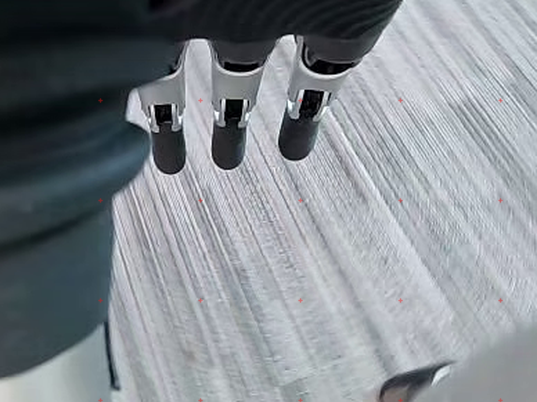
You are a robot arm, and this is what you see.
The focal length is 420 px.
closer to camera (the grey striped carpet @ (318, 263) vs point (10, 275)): point (10, 275)
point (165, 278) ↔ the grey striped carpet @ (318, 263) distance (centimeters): 22.8
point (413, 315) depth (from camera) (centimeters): 58.4
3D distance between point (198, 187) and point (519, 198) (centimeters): 43.7
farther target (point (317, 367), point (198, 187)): point (198, 187)
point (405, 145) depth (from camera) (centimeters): 64.3
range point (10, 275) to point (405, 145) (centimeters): 63.7
